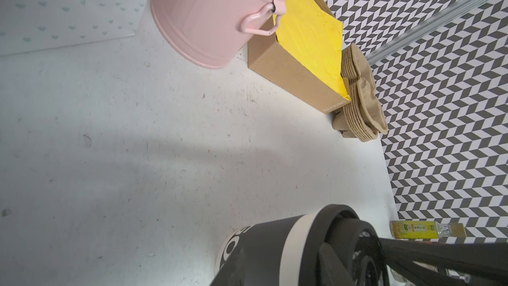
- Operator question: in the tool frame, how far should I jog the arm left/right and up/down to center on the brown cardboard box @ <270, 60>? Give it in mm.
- Aligning the claw with the brown cardboard box @ <270, 60> in the end effector's frame takes 5 millimetres left and 74 millimetres up.
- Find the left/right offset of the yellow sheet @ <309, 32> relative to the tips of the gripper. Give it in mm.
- I'd say 64 millimetres right.
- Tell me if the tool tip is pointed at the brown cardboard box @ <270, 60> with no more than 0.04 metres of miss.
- no
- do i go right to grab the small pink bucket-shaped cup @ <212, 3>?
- no
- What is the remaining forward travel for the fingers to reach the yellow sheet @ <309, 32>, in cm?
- Something like 32.5 centimetres.
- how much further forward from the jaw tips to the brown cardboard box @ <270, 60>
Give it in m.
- The brown cardboard box @ <270, 60>: 0.223 metres.
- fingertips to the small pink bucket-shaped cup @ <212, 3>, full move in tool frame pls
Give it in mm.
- Go 52 millimetres left, 119 millimetres up and 132 millimetres forward.
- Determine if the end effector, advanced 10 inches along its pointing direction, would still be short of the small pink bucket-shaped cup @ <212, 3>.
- no
